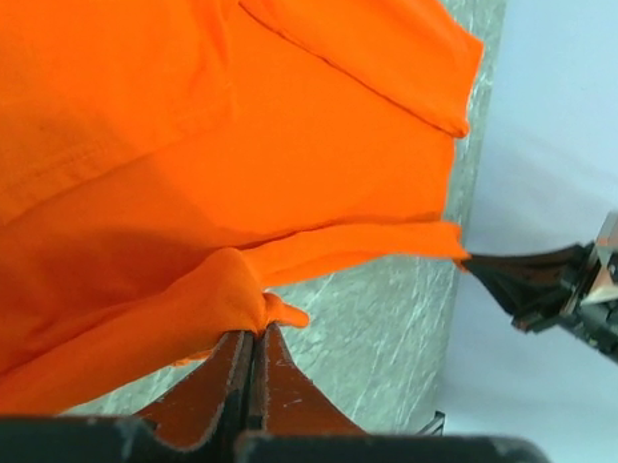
> nearer the camera? the point at (337, 68) or the orange-red t-shirt seen at (123, 145)
the orange-red t-shirt seen at (123, 145)
> nearer the camera? the point at (329, 103) or the point at (231, 51)
the point at (231, 51)
> nearer the camera? the point at (295, 173) or the point at (47, 362)
the point at (47, 362)
> nearer the camera? the point at (610, 304) or the point at (59, 83)
the point at (59, 83)
> What distance separates the orange-red t-shirt seen at (123, 145) from the point at (231, 51)? No need to be exact.
95 millimeters
> Give me the direct distance from the point at (610, 304) to the point at (329, 103). No need to be exact.
323 millimeters
